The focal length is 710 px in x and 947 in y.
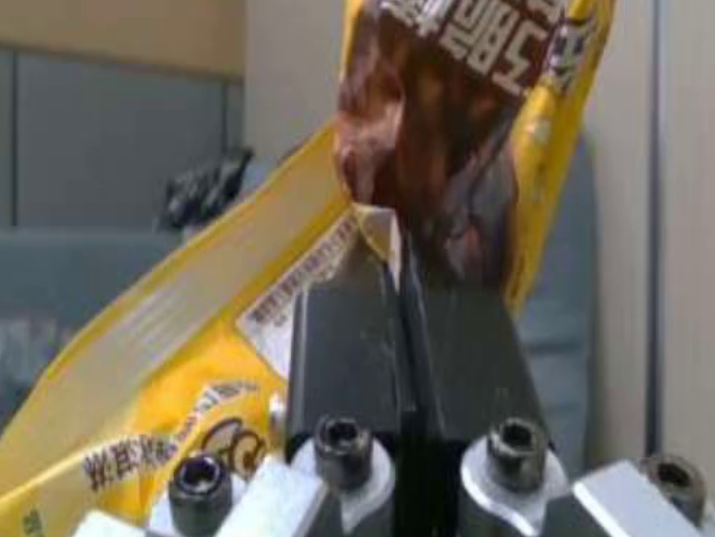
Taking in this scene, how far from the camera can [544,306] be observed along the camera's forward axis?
94.0cm

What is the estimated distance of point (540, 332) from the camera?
93.1 cm

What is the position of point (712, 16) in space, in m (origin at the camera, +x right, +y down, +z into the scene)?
(0.400, -0.213, 0.811)

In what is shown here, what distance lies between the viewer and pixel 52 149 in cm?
165.3

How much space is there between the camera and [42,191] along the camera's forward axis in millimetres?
1648

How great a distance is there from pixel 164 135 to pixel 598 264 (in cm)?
119.5

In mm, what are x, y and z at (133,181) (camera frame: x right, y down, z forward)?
(-565, -163, 1762)

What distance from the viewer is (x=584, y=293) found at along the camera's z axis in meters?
0.95

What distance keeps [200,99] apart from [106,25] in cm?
26.7

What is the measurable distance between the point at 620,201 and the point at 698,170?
0.10 metres

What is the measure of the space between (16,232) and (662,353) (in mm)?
1364

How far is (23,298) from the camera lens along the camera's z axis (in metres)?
1.50

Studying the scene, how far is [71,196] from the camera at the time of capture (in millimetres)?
1685

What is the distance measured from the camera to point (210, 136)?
1849 mm

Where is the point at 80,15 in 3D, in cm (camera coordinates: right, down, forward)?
(-66.6, -45.6, 166.7)

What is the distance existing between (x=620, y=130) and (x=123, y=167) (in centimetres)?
123.8

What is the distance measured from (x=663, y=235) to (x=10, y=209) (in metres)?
1.39

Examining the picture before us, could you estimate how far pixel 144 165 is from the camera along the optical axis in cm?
176.7
